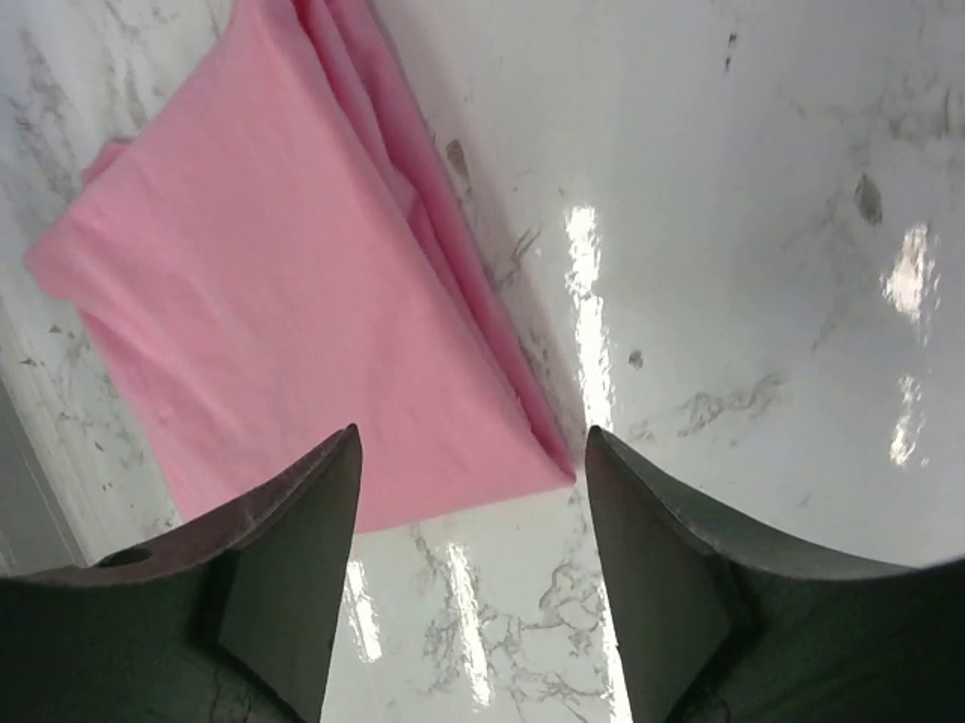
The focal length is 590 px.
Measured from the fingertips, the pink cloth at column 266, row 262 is 6 inches away.
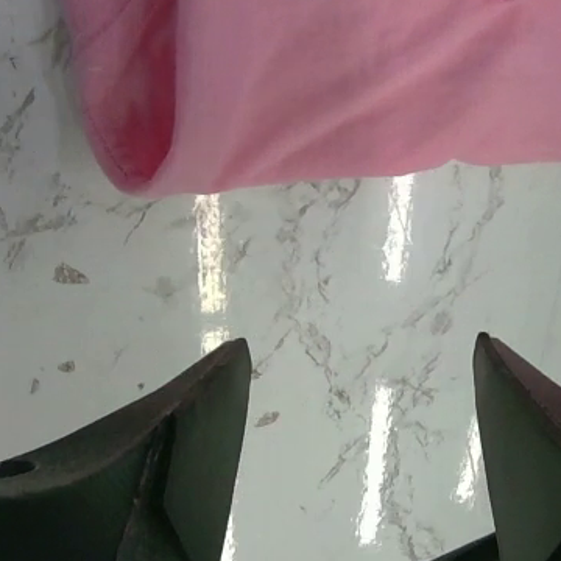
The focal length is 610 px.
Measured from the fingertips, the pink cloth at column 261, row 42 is 4 inches away.
